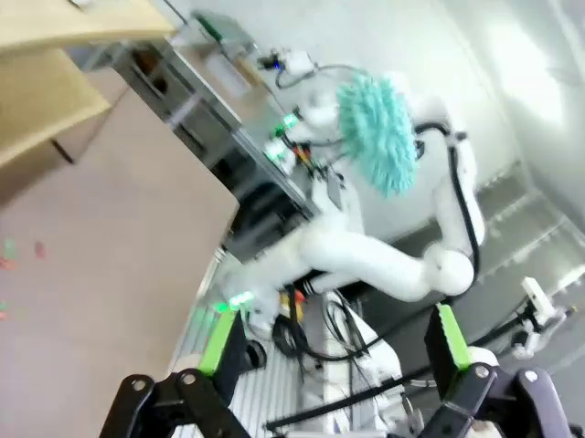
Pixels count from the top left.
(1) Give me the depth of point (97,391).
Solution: 0.39 m
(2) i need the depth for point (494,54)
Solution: 2.42 m
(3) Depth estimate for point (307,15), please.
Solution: 2.90 m
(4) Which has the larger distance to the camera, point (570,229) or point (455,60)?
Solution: point (455,60)
